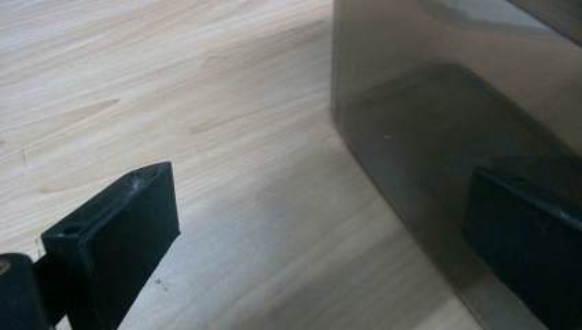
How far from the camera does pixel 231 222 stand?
0.16 metres

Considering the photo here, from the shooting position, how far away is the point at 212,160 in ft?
0.60

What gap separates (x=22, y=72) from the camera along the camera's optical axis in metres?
0.22

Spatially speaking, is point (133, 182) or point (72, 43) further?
point (72, 43)

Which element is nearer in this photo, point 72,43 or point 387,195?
point 387,195

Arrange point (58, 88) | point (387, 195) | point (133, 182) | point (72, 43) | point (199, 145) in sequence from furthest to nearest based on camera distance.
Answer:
point (72, 43) > point (58, 88) > point (199, 145) > point (387, 195) > point (133, 182)

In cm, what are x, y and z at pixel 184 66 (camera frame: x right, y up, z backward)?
(-8.1, 7.5, -22.7)

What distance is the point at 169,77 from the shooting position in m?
0.22

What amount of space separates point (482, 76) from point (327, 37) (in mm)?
190

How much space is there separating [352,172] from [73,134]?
0.18 metres

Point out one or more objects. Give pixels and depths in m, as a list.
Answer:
- box (439,103): 0.093 m

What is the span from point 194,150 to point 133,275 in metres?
0.12

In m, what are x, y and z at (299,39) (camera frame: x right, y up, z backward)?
(0.007, 0.104, -0.245)

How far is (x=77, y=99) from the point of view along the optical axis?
0.21 meters

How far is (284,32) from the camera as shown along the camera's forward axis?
25.1 centimetres

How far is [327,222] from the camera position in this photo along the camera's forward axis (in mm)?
161

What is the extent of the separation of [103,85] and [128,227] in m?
0.19

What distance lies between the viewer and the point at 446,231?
0.393 ft
